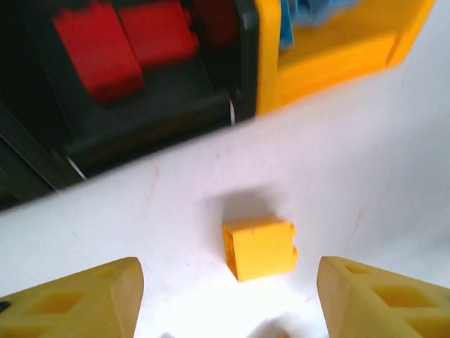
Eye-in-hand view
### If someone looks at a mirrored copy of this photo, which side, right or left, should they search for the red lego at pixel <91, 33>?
right

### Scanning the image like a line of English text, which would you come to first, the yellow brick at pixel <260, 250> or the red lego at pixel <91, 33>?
the red lego

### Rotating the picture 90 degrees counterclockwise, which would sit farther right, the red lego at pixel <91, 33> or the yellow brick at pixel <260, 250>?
the yellow brick

